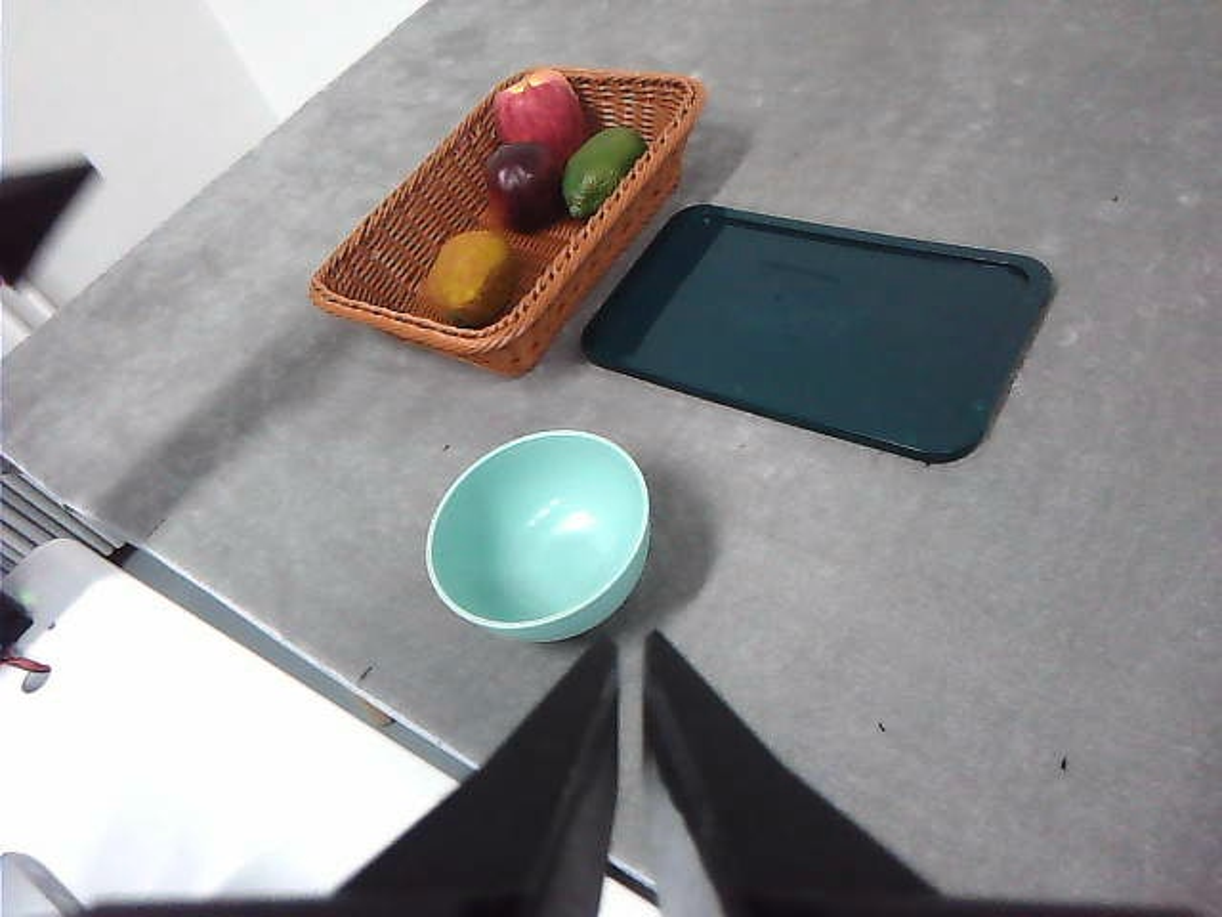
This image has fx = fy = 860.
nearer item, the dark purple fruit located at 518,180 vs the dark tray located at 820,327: dark tray
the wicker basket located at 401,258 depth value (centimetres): 65.8
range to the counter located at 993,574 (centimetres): 42.2
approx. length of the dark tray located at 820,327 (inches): 10.7
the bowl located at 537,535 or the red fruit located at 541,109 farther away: red fruit
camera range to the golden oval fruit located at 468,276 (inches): 23.1
